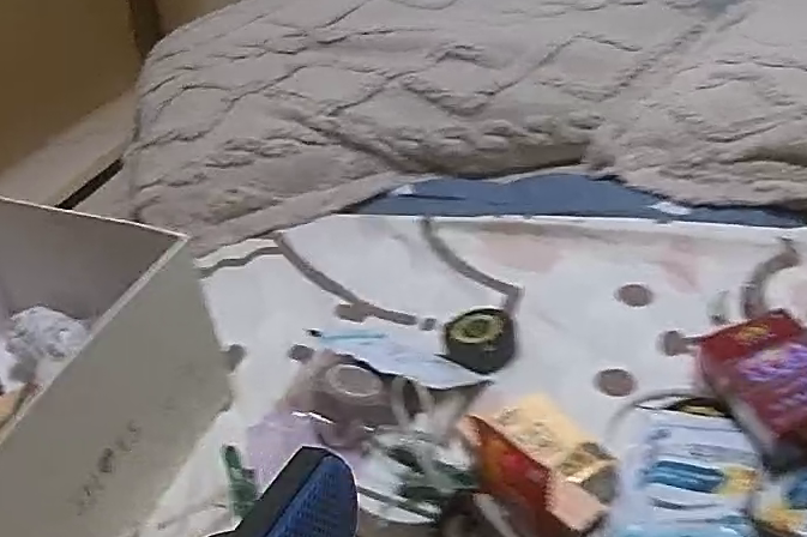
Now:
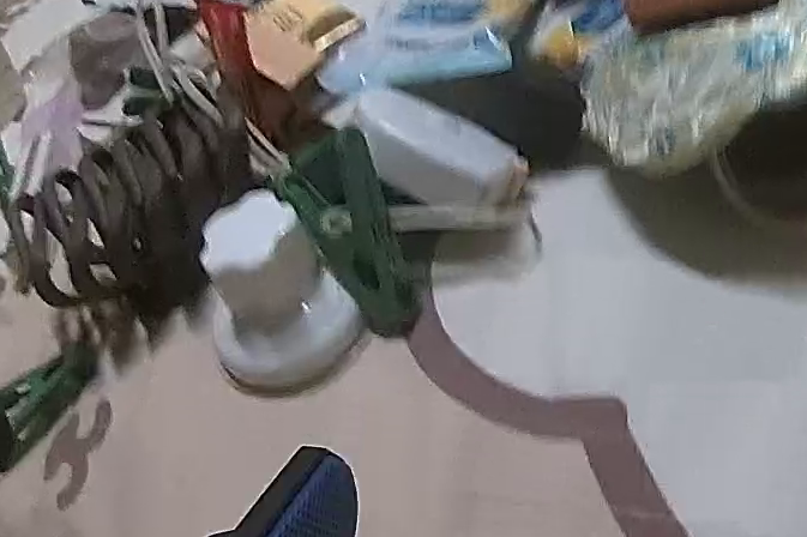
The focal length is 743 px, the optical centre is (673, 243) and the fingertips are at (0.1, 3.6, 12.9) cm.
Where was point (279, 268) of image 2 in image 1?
out of view
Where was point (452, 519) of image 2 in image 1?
out of view
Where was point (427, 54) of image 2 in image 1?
[684, 519]
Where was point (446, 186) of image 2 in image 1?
out of view
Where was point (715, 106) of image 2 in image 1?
out of view
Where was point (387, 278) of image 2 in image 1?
out of view
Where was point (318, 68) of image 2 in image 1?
[602, 520]
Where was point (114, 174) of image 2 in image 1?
out of view
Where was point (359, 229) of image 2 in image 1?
out of view
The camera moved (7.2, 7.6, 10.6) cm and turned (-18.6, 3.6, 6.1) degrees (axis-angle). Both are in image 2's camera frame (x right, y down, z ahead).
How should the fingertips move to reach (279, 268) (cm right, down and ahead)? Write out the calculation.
Match in image 1: out of view, so can't triangulate
Estimated depth ≈ 16.6 cm
Right of the camera ≈ -9.8 cm
Down from the camera ≈ 0.6 cm
From the fingertips = (right, down, depth) - fingertips = (-9.8, 0.6, 16.6) - (0.1, 3.6, 12.9) = (-9.9, -3.0, 3.7) cm
Between the fingers? no
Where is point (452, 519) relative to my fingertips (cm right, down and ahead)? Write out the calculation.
Match in image 1: out of view, so can't triangulate
Estimated depth ≈ 14.9 cm
Right of the camera ≈ -4.8 cm
Down from the camera ≈ 6.0 cm
From the fingertips = (right, down, depth) - fingertips = (-4.8, 6.0, 14.9) - (0.1, 3.6, 12.9) = (-4.9, 2.4, 2.0) cm
Between the fingers? no
